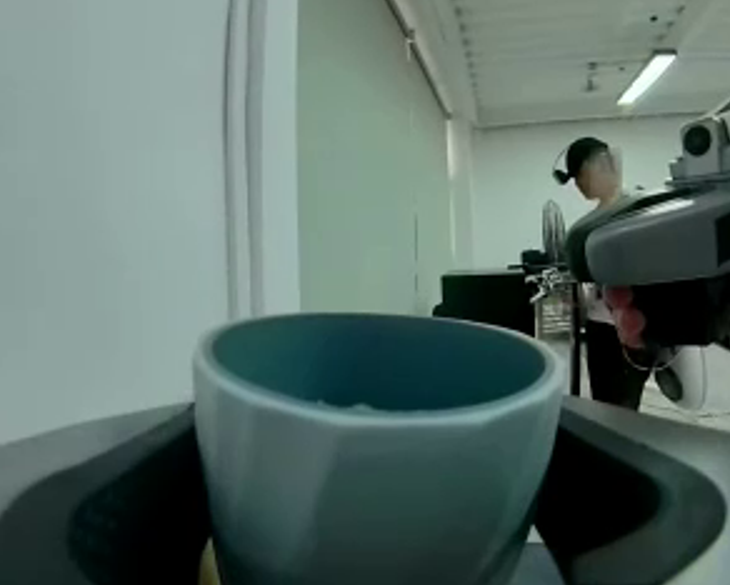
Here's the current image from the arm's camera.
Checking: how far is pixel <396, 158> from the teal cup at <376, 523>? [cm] 196.8 centimeters
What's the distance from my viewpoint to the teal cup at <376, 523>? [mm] 74 millimeters
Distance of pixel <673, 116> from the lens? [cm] 354.8 centimeters
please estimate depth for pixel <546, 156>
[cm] 403.1 centimeters
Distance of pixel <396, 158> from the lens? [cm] 188.7 centimeters
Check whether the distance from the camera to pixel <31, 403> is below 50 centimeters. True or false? true
